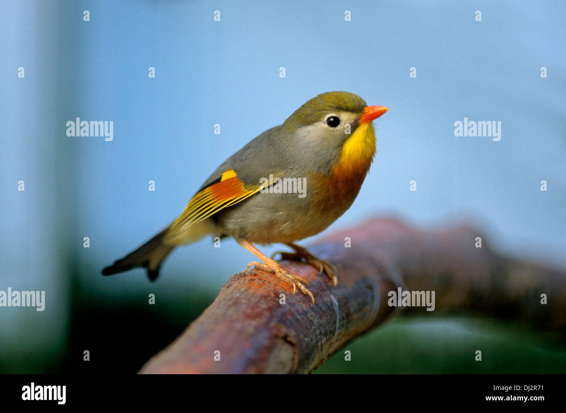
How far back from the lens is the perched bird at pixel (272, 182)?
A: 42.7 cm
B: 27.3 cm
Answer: B: 27.3 cm
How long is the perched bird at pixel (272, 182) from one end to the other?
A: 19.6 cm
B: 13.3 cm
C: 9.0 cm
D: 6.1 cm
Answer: B: 13.3 cm
